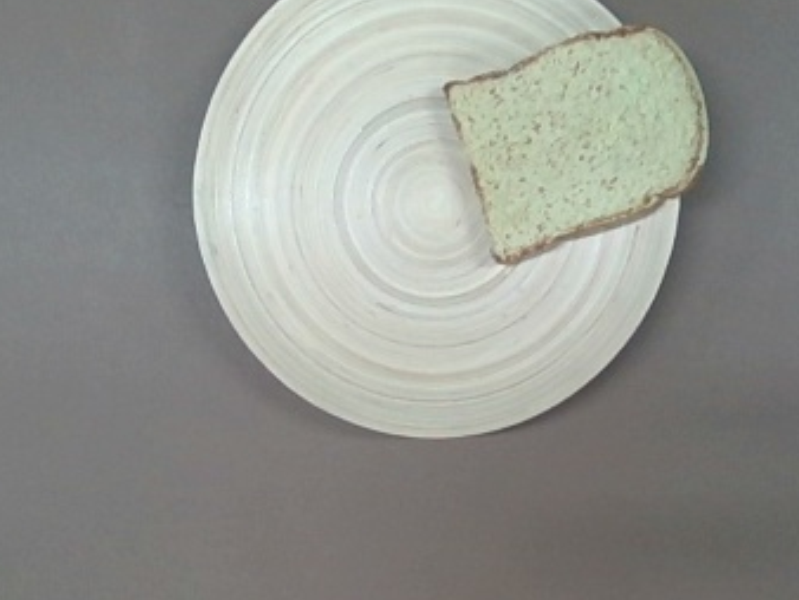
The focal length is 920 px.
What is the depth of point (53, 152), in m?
0.622
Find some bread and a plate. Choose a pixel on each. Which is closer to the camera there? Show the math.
Bread: at (585, 133), depth ≈ 55.1 cm
Plate: at (339, 216), depth ≈ 60.6 cm
Comparison: 55.1 < 60.6
Answer: bread
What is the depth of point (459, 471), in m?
0.641
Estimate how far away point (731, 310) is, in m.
0.611
